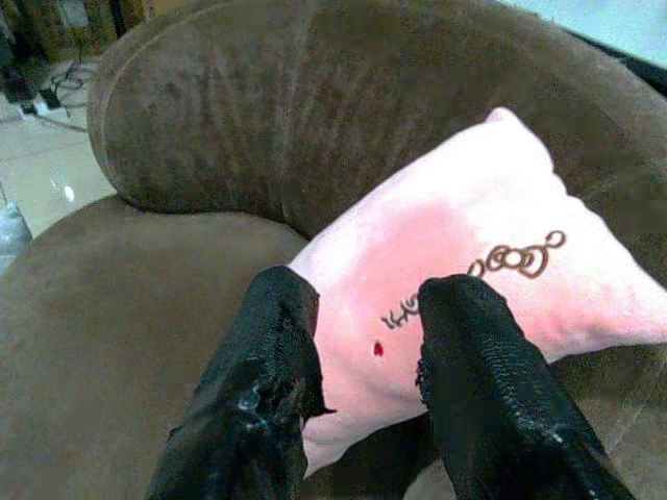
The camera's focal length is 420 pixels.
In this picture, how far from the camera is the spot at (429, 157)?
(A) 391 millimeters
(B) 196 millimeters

A

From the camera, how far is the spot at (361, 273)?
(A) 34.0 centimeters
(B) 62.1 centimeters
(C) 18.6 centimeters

A

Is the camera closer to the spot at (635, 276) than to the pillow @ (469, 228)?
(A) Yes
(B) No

A

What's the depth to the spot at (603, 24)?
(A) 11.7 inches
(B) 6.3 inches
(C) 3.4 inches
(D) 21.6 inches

D

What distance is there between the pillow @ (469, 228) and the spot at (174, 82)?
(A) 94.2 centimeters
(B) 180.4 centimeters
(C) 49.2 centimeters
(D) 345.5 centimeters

C

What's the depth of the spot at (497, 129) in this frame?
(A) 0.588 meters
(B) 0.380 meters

B

